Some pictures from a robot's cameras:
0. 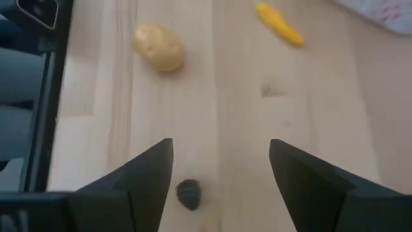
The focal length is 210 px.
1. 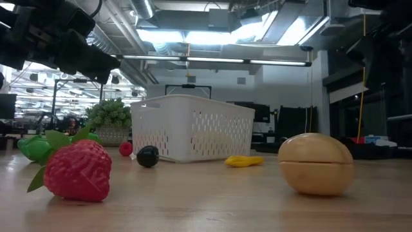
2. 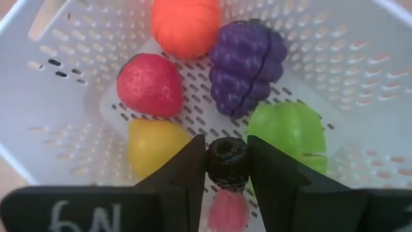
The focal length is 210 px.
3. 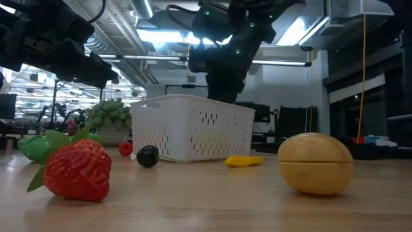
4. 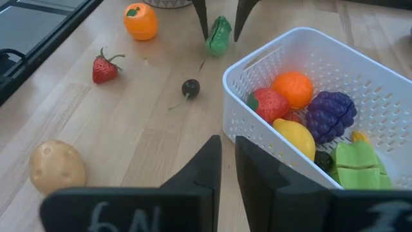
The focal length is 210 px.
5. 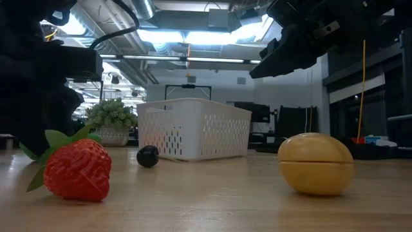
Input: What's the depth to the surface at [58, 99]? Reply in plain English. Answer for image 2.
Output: 138 millimeters from the camera.
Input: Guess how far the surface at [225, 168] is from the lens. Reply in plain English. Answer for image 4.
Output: That's 232 millimeters.
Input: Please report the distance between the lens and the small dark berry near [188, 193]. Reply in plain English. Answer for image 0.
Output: Somewhere near 182 millimeters.
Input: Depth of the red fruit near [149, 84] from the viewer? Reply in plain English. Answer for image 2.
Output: It's roughly 131 millimeters from the lens.
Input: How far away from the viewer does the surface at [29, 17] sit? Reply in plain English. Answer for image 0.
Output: 229 millimeters from the camera.
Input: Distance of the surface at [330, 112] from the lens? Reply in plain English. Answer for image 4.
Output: Somewhere near 230 millimeters.
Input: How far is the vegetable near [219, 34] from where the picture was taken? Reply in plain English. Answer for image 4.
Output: I'd estimate 319 millimeters.
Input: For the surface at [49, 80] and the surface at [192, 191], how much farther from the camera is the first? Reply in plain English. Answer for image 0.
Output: About 69 millimeters.
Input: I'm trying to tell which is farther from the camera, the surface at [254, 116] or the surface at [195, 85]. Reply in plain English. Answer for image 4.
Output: The surface at [195, 85] lies farther out.
